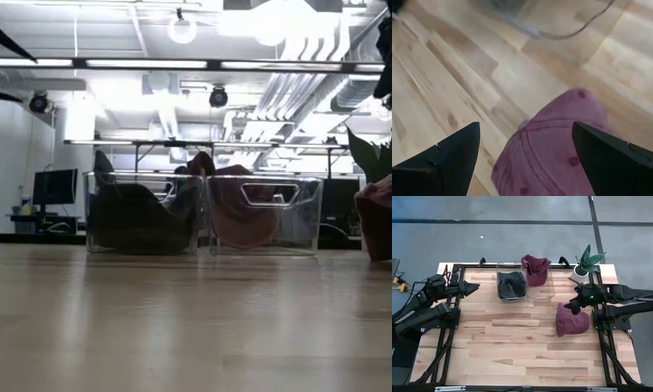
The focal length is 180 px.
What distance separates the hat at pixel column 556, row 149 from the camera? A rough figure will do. around 172 mm
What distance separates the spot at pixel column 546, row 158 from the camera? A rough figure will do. around 173 mm
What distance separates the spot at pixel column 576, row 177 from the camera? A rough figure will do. around 164 mm
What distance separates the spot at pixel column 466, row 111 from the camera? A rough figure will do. around 352 mm
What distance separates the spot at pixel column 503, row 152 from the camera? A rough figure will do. around 226 mm
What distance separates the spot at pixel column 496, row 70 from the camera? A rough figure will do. around 341 mm
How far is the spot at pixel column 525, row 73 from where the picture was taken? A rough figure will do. around 315 mm
